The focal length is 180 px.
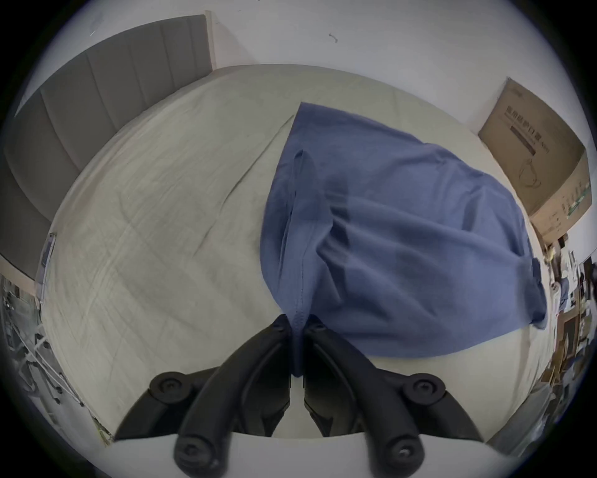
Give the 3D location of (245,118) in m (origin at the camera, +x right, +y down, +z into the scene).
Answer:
(-0.087, -0.198, 0.236)

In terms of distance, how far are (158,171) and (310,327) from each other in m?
0.254

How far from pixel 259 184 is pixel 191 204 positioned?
2.88 inches

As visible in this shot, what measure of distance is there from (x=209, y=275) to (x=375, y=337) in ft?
0.465

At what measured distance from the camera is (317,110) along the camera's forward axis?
0.734 ft

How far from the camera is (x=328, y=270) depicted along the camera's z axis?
0.133 meters

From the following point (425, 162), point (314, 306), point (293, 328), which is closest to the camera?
point (293, 328)

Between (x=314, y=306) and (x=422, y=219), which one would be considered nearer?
(x=314, y=306)

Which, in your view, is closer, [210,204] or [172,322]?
[172,322]

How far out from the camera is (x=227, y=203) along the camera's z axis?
156 mm

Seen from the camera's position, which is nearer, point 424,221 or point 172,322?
point 172,322

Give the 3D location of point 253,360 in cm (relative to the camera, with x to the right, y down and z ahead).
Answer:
(-1.9, 5.0, 6.0)

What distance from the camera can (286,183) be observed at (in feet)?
0.563

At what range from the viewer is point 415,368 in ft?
0.348

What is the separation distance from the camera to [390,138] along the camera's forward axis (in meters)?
0.222

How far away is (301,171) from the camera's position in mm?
179

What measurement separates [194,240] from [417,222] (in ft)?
0.708

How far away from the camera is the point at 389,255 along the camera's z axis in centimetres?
14.6

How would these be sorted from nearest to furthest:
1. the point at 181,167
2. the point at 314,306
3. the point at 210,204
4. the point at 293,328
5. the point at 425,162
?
the point at 293,328 → the point at 314,306 → the point at 210,204 → the point at 181,167 → the point at 425,162

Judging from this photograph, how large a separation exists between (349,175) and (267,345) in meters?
0.176

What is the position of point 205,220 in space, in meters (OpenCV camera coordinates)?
(-0.085, -0.018, 0.147)

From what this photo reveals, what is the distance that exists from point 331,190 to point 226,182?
0.108 metres

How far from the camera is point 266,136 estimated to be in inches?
8.27
